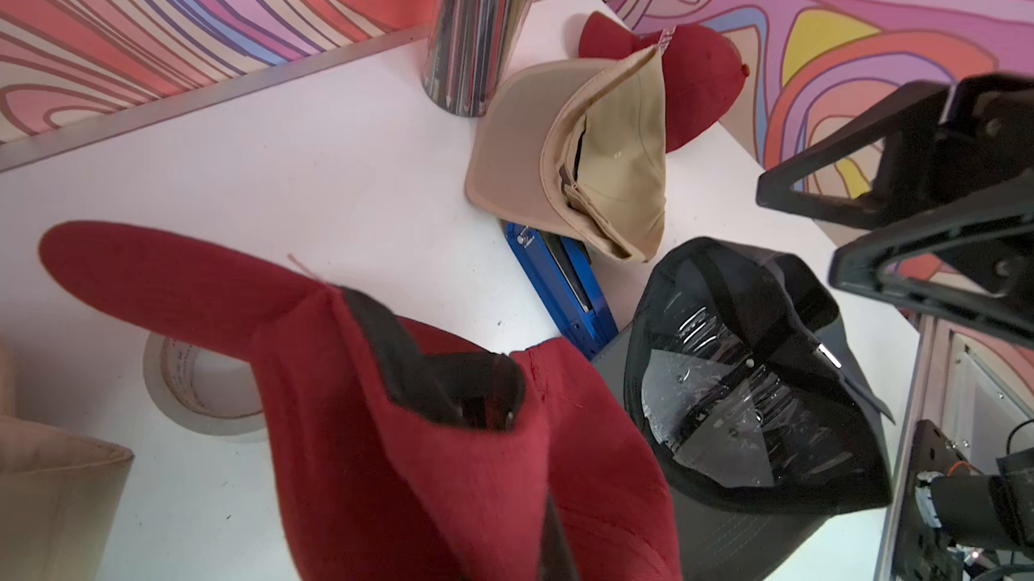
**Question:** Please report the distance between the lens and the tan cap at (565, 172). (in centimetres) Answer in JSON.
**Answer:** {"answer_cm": 38.3}

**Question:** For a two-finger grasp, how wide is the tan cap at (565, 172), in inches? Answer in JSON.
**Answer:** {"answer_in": 8.4}

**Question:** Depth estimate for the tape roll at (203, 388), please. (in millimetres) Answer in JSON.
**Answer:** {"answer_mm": 265}

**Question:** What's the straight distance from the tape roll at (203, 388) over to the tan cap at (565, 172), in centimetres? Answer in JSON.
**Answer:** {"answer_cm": 32.0}

